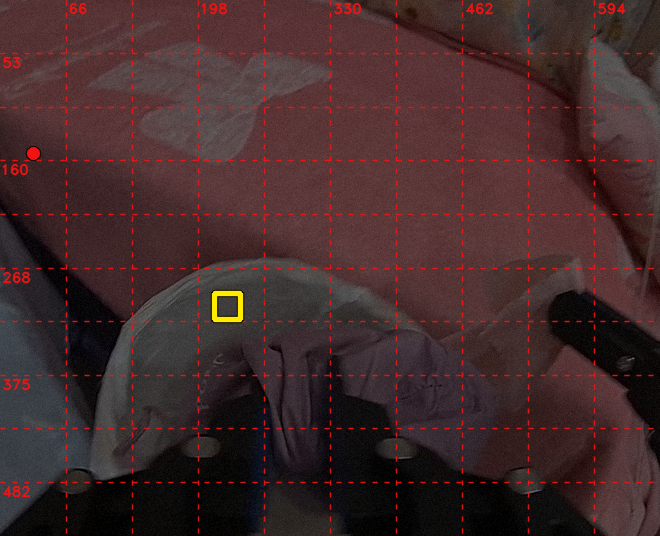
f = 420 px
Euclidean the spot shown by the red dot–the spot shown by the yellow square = 296 millimetres.
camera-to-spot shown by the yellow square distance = 333 millimetres.
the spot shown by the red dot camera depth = 370 millimetres.
